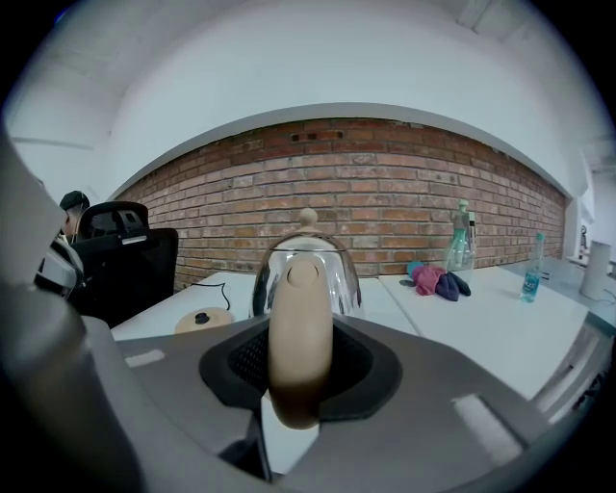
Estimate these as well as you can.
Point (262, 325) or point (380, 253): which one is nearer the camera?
Point (262, 325), I think.
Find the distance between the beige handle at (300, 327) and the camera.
It's about 2.7 inches away.
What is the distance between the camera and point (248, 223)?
About 26.2 inches from the camera.
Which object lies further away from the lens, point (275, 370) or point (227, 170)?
Point (227, 170) is more distant.
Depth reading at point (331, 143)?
21.9 inches from the camera.
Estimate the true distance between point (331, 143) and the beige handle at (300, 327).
approx 26.8 inches
